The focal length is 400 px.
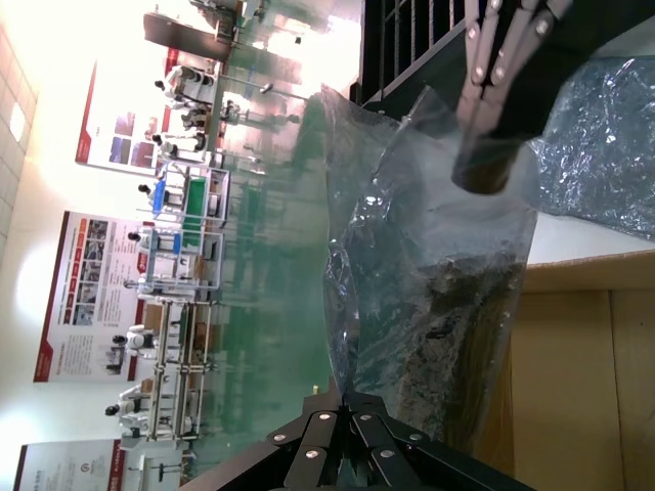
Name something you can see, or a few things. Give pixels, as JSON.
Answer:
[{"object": "graphics card", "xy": [462, 337]}]

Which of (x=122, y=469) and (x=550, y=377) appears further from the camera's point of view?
(x=122, y=469)

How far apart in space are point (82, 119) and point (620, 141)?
764.9cm

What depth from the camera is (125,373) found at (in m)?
6.461

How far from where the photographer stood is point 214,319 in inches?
246.69

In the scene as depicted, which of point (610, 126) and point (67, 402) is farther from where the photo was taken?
point (67, 402)

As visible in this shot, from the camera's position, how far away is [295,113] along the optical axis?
4.147 metres

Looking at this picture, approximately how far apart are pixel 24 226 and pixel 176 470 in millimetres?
4508

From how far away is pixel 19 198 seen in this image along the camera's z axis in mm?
6075

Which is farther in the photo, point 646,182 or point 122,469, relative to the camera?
point 122,469

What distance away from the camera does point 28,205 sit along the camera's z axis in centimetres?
611.7

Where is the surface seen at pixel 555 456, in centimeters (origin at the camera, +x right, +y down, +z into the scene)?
(24.7, 22.9, 42.6)

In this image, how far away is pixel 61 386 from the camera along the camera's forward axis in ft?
20.003

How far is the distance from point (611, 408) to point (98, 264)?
7205mm

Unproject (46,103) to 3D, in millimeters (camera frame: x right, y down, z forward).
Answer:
(-4392, -2208, 6267)

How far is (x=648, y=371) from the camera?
1.181 feet

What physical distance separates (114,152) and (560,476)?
7427mm

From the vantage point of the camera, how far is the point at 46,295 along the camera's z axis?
613.1 cm
